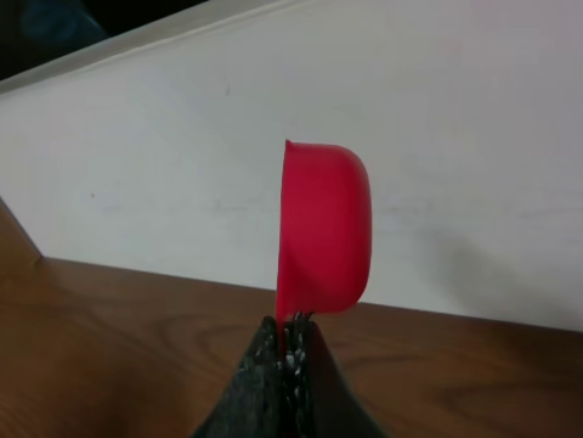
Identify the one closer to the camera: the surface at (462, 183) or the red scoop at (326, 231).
The red scoop at (326, 231).

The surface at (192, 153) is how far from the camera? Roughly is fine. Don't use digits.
Fifty centimetres.

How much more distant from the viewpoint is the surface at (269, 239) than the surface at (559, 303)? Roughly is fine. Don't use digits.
Thirteen centimetres.

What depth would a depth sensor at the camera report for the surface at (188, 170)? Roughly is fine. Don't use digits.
Fifty-two centimetres.

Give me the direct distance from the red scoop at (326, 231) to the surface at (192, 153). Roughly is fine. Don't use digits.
Forty-three centimetres.

